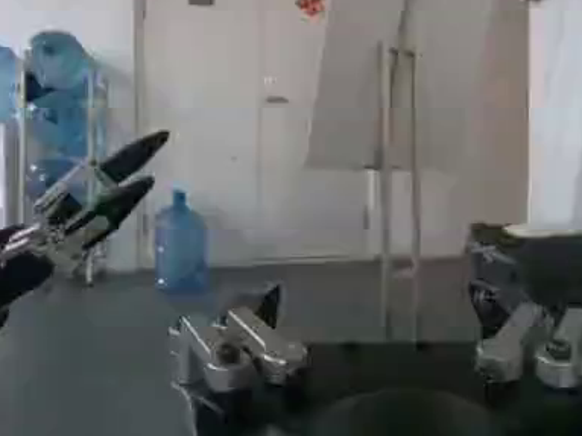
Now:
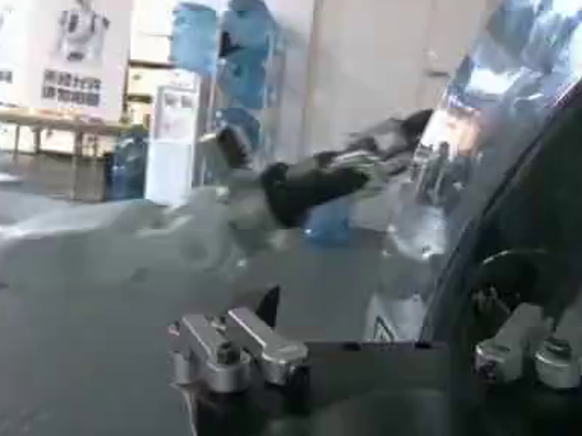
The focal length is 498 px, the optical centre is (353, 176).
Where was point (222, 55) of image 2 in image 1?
[29, 100]
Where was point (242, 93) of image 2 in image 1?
[60, 141]
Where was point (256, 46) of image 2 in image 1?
[72, 87]
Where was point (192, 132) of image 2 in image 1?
[0, 193]
